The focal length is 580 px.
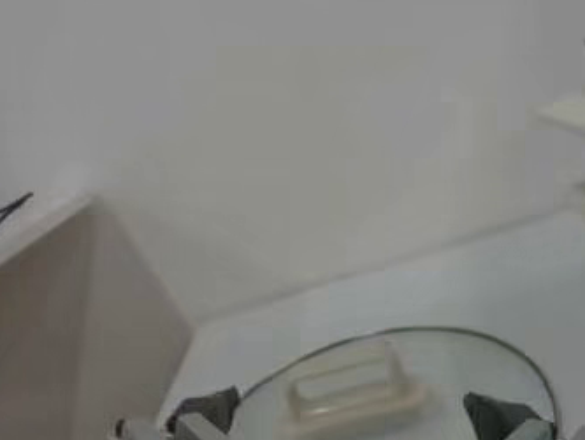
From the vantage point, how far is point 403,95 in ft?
2.109

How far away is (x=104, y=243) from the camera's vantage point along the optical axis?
2.381ft

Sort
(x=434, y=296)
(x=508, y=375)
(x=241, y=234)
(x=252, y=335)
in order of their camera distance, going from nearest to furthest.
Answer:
(x=508, y=375) → (x=434, y=296) → (x=252, y=335) → (x=241, y=234)

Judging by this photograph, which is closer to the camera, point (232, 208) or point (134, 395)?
point (232, 208)

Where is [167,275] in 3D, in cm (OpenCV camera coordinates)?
(-15.5, 7.0, 73.2)

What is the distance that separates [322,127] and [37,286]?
0.410 m

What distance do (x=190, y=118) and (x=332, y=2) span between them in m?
0.200

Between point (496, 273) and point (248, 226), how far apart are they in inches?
11.55

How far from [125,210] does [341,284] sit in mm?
274

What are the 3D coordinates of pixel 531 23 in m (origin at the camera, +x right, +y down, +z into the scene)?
(0.254, -0.207, 0.609)

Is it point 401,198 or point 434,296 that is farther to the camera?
point 401,198

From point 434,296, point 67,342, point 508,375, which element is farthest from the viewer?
point 67,342

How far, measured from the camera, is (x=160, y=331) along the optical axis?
2.479 feet

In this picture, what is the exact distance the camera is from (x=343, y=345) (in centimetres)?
54.7

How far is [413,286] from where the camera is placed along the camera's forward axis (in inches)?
24.51

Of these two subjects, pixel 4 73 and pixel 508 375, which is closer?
pixel 508 375

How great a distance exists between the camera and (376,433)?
1.331 ft

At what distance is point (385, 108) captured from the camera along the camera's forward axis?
64.9 centimetres

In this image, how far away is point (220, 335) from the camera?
0.680m

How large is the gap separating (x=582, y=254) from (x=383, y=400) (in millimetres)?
287

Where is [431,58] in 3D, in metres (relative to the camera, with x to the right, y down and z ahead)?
(0.151, -0.173, 0.629)

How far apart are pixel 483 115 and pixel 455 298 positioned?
21.6cm

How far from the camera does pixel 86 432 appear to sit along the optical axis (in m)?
0.807
